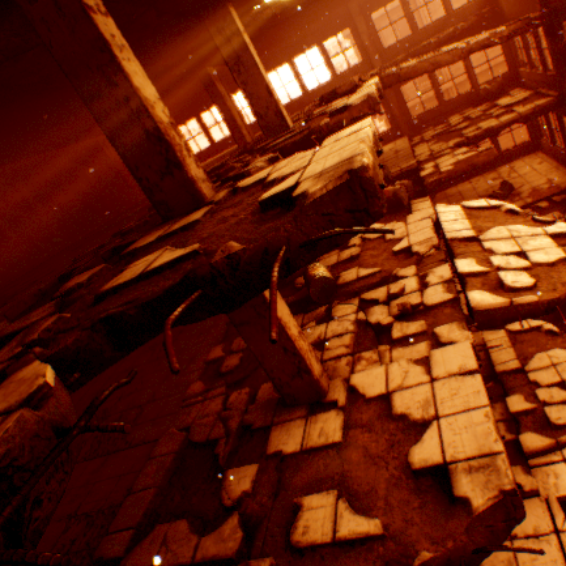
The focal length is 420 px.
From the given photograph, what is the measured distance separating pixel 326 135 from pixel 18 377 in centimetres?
563

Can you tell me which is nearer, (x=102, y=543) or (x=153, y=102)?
(x=153, y=102)

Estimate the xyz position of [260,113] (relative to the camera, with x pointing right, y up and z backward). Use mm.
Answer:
(-454, 3687, -8860)

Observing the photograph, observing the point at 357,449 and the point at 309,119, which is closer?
the point at 357,449

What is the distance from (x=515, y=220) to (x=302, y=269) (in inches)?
180

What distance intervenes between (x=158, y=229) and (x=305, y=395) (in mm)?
2909

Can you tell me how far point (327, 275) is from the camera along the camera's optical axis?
26.1 ft

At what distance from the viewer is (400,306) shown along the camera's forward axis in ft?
20.9

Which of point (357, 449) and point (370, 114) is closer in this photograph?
point (357, 449)

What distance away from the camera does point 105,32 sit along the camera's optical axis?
4075 mm

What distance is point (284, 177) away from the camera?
140 inches

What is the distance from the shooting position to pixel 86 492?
6943 millimetres

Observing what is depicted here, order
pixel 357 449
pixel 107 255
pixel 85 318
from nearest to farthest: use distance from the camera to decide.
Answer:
pixel 85 318 → pixel 357 449 → pixel 107 255

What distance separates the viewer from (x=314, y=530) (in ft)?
13.7

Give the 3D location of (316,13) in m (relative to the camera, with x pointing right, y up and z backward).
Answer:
(1.23, 9.49, -14.07)

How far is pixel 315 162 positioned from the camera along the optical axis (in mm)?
3320

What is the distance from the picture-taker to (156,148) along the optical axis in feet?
14.7

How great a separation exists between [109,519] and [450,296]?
226 inches

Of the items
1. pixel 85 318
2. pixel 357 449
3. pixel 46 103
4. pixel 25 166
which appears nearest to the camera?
pixel 85 318

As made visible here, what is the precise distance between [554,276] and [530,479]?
10.4 feet

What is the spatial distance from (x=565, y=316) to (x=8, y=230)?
15418 millimetres

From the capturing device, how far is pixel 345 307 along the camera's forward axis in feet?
24.8

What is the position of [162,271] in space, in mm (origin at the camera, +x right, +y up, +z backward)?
(-790, 88, -2854)
